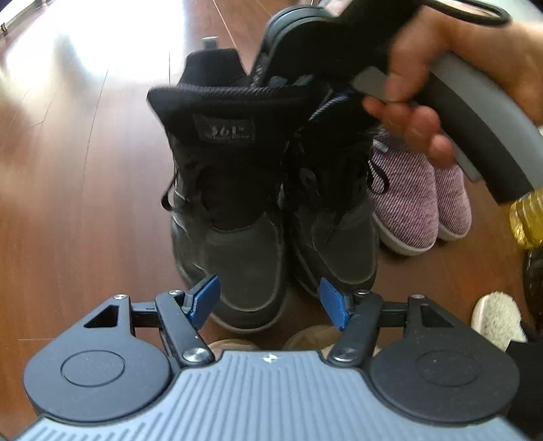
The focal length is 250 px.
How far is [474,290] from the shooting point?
272mm

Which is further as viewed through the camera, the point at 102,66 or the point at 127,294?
the point at 102,66

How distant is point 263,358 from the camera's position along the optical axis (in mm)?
61

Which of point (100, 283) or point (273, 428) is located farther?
point (100, 283)

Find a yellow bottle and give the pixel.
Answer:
[527,217]

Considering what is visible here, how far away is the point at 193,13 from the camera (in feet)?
1.508

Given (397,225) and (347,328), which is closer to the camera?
(347,328)

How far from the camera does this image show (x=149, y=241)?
235 millimetres

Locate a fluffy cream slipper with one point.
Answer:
(499,315)

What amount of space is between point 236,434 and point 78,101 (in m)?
0.481

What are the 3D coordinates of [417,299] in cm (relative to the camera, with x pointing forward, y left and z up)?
(8.6, -5.8, -3.1)

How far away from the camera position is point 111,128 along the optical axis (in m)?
0.283

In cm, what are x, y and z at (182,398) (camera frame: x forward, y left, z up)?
(4.4, 2.0, -4.0)

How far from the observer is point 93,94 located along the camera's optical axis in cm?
30.7

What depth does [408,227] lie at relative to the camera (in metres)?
0.248

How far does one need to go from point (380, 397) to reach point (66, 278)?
0.294 metres

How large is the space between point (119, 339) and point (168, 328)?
1.8 centimetres

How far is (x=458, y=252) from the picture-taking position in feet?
0.957

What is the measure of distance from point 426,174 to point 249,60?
1.113ft
